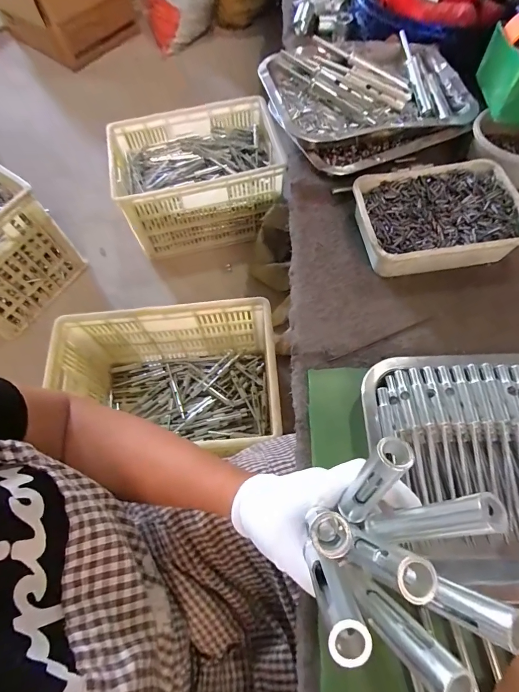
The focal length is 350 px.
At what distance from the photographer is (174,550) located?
405 mm

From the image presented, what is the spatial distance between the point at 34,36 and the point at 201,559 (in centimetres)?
188.2

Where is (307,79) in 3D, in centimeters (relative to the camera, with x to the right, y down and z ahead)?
(6.5, -36.0, 48.4)

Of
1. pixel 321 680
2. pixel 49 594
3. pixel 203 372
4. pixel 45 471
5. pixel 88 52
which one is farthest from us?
pixel 88 52

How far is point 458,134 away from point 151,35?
148.8 cm

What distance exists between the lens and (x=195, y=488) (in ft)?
1.040

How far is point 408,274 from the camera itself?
1.343ft

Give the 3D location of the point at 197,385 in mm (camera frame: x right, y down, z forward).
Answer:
(-162, 105, 914)

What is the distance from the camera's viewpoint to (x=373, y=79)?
483mm

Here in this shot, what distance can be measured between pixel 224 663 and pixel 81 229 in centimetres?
124.1

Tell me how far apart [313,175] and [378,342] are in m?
0.252

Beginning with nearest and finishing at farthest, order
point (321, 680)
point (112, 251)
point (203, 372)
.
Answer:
1. point (321, 680)
2. point (203, 372)
3. point (112, 251)

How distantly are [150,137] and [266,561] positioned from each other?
1118 mm

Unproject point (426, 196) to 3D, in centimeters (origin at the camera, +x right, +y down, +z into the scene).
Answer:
(19.5, -17.5, 41.5)

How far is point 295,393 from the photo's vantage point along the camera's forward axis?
361 millimetres

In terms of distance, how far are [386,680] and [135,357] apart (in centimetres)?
84.0

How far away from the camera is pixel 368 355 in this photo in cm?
37.0

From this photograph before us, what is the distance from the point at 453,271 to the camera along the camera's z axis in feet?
1.354

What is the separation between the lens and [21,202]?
2.781ft

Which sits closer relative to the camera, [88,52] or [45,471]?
[45,471]

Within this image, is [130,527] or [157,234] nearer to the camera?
[130,527]

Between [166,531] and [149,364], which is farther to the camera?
[149,364]

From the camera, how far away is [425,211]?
39.8 centimetres
